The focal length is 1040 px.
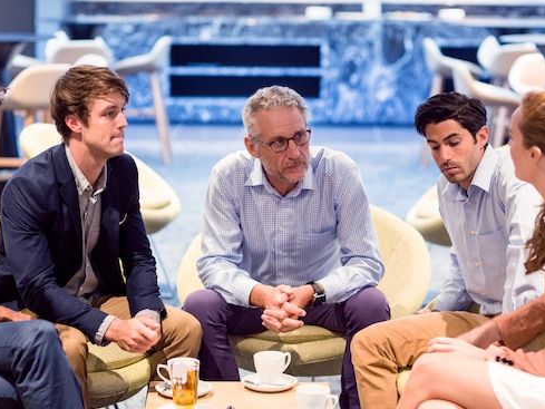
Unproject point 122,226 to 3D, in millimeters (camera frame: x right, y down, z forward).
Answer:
(-474, 70, 3288)

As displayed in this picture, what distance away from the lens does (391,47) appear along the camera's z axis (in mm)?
11855

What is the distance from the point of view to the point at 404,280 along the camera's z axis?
3581 mm

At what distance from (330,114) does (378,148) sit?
1.94m

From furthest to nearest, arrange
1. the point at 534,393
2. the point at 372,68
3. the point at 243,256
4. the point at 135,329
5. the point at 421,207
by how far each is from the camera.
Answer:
the point at 372,68
the point at 421,207
the point at 243,256
the point at 135,329
the point at 534,393

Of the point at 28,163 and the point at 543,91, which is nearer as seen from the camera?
the point at 543,91

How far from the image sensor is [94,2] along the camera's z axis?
43.7ft

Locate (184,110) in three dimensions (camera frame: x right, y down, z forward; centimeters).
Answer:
(-104, -110, 1227)

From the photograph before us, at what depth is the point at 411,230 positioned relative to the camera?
3.68 meters

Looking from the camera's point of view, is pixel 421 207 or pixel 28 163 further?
pixel 421 207

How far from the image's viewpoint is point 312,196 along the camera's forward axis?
341cm

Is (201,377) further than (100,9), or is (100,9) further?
(100,9)

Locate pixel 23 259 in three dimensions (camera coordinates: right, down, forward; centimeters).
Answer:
(-71, 16, 298)

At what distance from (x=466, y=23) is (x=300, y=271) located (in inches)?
349

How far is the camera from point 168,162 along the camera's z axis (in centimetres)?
928

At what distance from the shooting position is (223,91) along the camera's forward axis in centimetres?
1240

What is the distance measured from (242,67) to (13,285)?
9.38m

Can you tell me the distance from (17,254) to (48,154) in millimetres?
338

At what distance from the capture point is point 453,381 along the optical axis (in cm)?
248

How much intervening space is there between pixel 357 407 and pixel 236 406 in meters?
0.60

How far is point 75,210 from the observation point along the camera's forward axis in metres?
3.07

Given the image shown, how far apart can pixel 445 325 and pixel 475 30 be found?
932 cm

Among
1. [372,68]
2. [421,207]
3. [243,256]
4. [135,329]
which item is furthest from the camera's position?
[372,68]
